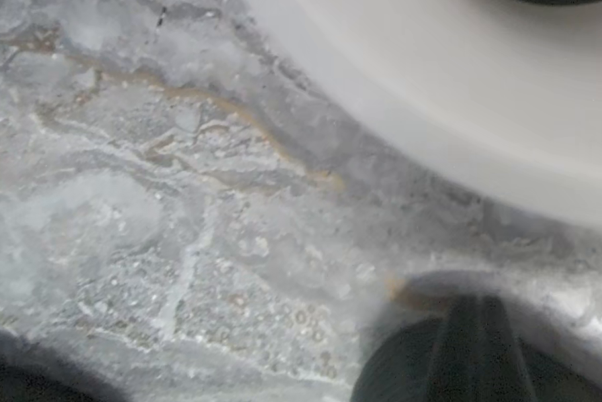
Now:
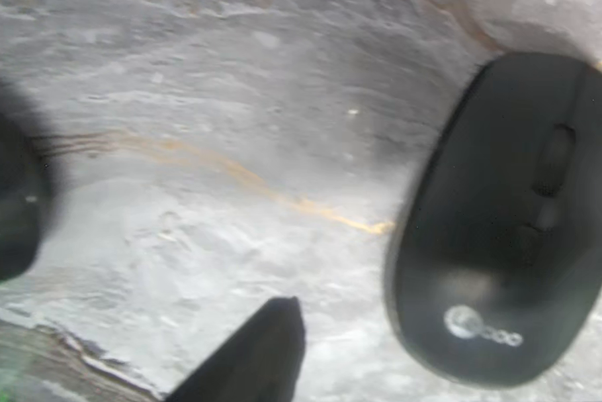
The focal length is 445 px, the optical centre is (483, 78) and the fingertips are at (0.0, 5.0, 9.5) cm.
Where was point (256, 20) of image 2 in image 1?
[326, 387]
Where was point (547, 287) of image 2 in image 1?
out of view
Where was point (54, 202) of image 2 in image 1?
out of view
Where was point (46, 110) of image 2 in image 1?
out of view
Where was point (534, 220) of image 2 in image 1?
out of view
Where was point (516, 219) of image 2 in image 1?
out of view
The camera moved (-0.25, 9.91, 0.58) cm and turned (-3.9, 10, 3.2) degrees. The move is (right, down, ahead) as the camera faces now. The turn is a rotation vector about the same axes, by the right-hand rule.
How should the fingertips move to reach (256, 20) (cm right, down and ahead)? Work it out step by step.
Match in image 1: (326, 387)
Lens distortion: small
Corrected for the turn = (326, 387) rotated by (3.9, -10, -3.2) degrees = (260, 376)
Shift in y = 376 − 20 = 356 px
Pixels from centre = 376 − 78 = 298 px
Depth = (focal length × move down − pixels from centre × move ahead) / shift = (445 × 9.91 − 298 × 0.58) / 356 = (4409.95 − 172.84) / 356 = 4237.11 / 356 = 11.9 cm
Right of the camera ≈ -6.1 cm
Down from the camera ≈ -1.4 cm
From the fingertips = (right, down, depth) − fingertips = (-6.1, -1.4, 11.9) − (0.0, 5.0, 9.5) = (-6.1, -6.4, 2.4) cm
Would the fingertips close on that exact spot? no
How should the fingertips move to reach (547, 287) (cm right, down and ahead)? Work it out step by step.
Match in image 1: out of view, so can't triangulate
Estimated depth ≈ 11.5 cm
Right of the camera ≈ 1.7 cm
Down from the camera ≈ 5.1 cm
From the fingertips = (right, down, depth) − fingertips = (1.7, 5.1, 11.5) − (0.0, 5.0, 9.5) = (1.7, 0.1, 2.0) cm
Would the fingertips close on that exact spot? no
